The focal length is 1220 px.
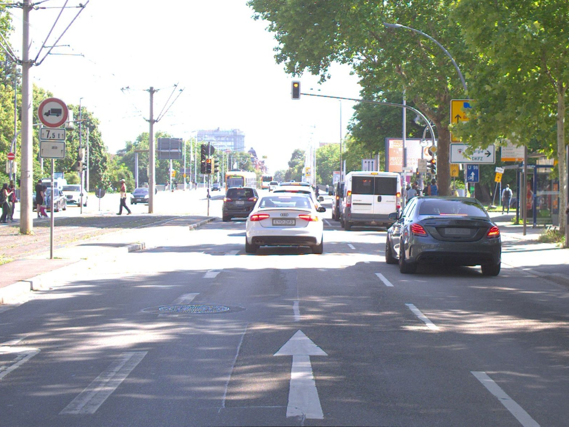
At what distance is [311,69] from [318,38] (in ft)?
33.3

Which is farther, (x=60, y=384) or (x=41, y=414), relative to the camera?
(x=60, y=384)

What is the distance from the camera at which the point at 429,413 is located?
27.5ft

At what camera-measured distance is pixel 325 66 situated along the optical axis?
176 ft

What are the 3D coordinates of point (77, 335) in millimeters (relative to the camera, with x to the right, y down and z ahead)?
(-2147, 1256, 12657)

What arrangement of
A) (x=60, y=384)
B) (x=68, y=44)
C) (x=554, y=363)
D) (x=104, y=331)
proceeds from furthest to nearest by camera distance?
(x=68, y=44)
(x=104, y=331)
(x=554, y=363)
(x=60, y=384)

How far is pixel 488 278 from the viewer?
68.1ft

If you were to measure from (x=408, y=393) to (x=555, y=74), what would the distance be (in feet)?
80.3

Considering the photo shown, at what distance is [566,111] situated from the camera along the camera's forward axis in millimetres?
34347

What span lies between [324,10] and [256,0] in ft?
16.0

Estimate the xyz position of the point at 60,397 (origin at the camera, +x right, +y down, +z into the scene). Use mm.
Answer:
(-1640, 1339, 8935)

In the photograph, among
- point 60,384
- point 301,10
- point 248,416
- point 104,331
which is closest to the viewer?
point 248,416

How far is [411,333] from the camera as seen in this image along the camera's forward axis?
12706 mm

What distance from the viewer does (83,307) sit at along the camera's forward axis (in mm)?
15541

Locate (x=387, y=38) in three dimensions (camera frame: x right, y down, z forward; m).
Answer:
(4.71, -7.98, 55.93)

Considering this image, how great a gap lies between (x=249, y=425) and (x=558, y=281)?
14106 mm

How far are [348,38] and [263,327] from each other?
40286mm

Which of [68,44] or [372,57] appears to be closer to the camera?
[68,44]

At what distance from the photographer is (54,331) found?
13.1m

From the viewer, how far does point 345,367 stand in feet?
33.7

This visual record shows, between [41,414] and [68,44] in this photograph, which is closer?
[41,414]

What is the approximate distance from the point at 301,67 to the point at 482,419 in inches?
2106

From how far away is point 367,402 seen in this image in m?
8.69
